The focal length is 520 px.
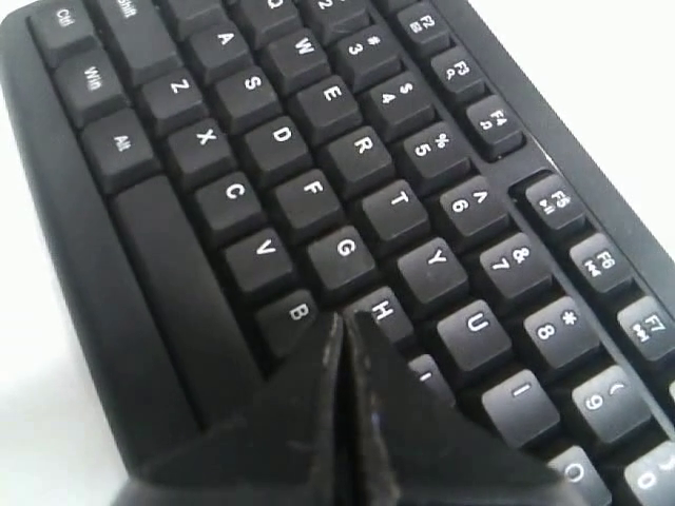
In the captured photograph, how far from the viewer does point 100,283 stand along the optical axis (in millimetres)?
138

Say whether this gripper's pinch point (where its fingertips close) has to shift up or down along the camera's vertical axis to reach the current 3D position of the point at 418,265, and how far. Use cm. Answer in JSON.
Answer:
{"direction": "up", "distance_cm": 2.5}

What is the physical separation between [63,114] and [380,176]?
0.095 metres

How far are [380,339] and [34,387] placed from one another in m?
0.100

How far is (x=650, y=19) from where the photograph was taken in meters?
0.188

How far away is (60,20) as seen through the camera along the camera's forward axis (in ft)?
0.530

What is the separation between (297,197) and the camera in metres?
0.140

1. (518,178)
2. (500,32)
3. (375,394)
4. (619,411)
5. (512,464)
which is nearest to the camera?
(512,464)

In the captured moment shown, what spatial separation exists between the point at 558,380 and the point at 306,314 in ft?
0.205

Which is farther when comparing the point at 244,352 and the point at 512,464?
the point at 244,352

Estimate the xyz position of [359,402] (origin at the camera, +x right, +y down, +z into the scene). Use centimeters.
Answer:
(0.3, 2.6, 8.1)

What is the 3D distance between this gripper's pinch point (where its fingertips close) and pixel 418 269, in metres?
0.034

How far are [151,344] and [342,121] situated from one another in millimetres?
78

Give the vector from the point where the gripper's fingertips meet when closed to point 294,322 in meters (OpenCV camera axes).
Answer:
(-0.012, -0.011, 0.009)

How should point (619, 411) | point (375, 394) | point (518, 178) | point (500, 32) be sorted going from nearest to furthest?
point (375, 394), point (619, 411), point (518, 178), point (500, 32)

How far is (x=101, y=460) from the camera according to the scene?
0.135 m

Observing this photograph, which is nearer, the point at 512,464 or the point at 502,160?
the point at 512,464

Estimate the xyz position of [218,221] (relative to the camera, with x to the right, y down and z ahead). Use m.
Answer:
(-0.031, -0.003, 0.138)

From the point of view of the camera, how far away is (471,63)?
0.153 meters

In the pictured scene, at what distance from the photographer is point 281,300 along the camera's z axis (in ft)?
0.431

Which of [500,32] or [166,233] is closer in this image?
[166,233]

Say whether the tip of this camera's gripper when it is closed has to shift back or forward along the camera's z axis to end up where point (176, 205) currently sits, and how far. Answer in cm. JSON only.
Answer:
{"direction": "forward", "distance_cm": 2.0}

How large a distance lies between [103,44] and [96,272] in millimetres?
72

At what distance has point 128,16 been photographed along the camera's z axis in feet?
0.527

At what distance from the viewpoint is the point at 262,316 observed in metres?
0.130

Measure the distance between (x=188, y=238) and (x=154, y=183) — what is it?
1.9 centimetres

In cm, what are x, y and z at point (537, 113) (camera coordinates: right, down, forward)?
(5.8, -3.5, 15.1)
